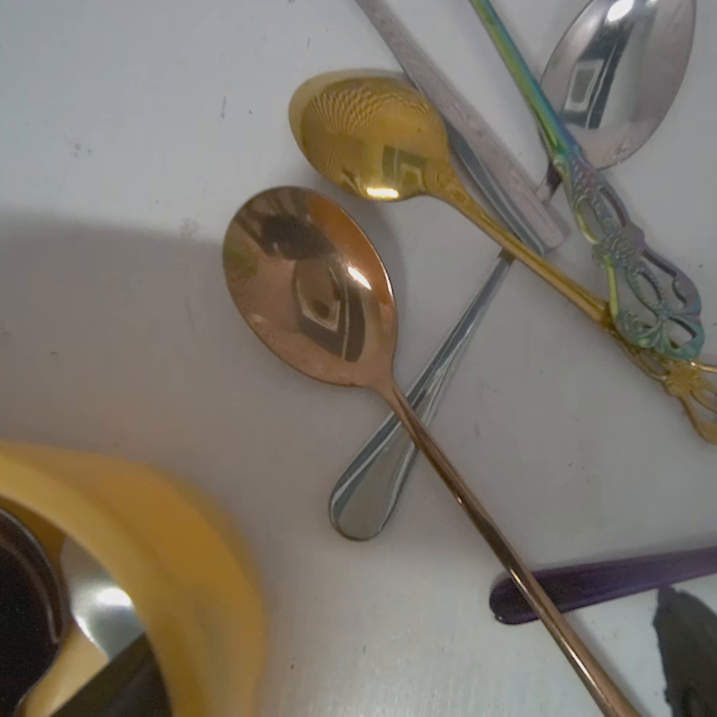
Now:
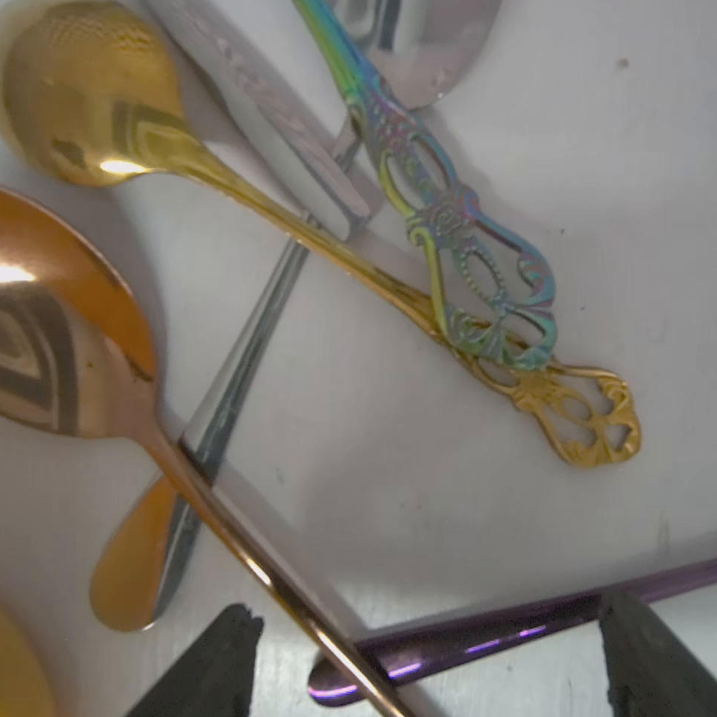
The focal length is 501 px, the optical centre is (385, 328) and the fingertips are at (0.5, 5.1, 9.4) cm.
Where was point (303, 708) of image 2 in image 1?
[486, 623]
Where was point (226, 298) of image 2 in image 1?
[446, 294]
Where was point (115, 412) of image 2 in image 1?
[369, 368]
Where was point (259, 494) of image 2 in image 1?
[460, 444]
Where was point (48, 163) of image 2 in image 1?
[338, 184]
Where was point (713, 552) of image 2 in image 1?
out of view
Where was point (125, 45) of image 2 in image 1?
[401, 109]
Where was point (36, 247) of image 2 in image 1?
[343, 239]
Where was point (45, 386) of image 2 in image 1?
[340, 339]
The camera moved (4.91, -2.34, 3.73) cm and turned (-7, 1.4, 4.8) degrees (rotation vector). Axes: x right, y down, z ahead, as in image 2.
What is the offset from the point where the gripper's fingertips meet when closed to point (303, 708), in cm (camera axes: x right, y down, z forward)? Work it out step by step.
In image 1: (486, 623)
Lens distortion: small
With the camera's turn undone = (486, 623) rotated by (7, -1.4, -4.8) degrees = (488, 536)
Shift in x = 488 - 303 = 185 px
Pixels from centre = 488 - 385 = 103 px
Depth = (focal length × move right - pixels from centre × move ahead) / shift = (501 × 4.91 - 103 × 3.73) / 185 = (2459.91 - 384.19) / 185 = 2075.72 / 185 = 11.2 cm
Right of the camera ≈ -1.9 cm
Down from the camera ≈ 7.9 cm
Offset = (right, down, depth) - fingertips = (-1.9, 7.9, 11.2) - (0.5, 5.1, 9.4) = (-2.4, 2.8, 1.8) cm
Between the fingers? no
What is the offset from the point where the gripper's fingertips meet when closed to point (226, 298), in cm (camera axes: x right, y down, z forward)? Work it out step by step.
In image 1: (446, 294)
Lens distortion: small
With the camera's turn undone = (446, 294) rotated by (7, -1.4, -4.8) degrees = (429, 227)
Shift in x = 429 - 226 = 203 px
Pixels from centre = 429 - 385 = 44 px
Depth = (focal length × move right - pixels from centre × move ahead) / shift = (501 × 4.91 - 44 × 3.73) / 203 = (2459.91 - 164.12) / 203 = 2295.79 / 203 = 11.3 cm
Right of the camera = (x - centre x) × depth / focal length = (226 - 385) × 11.3 / 501 = -3.6 cm
Down from the camera = (y - centre y) × depth / focal length = (298 - 328) × 11.3 / 501 = -0.7 cm
Offset = (right, down, depth) - fingertips = (-3.6, -0.7, 11.3) - (0.5, 5.1, 9.4) = (-4.1, -5.8, 1.9) cm
Between the fingers? no
